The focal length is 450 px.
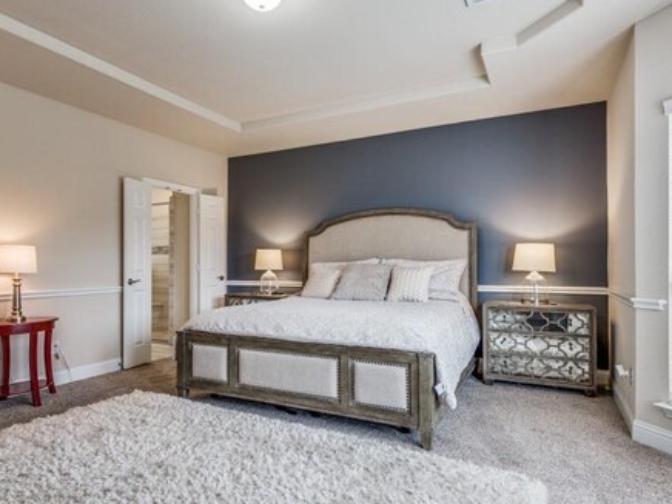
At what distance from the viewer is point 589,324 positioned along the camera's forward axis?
382 centimetres

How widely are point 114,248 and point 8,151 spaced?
4.15 ft

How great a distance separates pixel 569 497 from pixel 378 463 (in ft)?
2.86

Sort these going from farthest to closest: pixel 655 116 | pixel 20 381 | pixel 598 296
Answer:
pixel 598 296, pixel 20 381, pixel 655 116

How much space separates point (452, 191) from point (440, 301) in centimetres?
130

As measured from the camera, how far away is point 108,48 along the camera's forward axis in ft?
10.2

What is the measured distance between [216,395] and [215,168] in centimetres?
324

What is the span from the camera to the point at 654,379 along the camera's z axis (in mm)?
2739

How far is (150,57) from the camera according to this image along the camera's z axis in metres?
3.29

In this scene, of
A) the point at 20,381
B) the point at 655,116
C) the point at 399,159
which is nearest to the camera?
the point at 655,116

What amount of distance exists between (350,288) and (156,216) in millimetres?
3652

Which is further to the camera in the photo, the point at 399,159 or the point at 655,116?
the point at 399,159

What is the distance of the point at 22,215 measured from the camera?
3560mm

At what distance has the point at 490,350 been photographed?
13.5 feet

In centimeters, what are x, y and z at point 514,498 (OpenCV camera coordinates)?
(78, 110, 204)

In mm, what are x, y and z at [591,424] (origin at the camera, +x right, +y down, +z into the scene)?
(1679, 1150, 3102)

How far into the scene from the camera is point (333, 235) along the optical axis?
5.24 m

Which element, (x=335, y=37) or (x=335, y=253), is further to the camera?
(x=335, y=253)

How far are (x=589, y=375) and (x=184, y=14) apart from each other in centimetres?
402

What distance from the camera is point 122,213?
4.39 m

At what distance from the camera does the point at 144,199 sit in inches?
181

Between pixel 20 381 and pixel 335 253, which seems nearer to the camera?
pixel 20 381

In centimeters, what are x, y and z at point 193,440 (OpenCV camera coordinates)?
(-85, 112, 258)
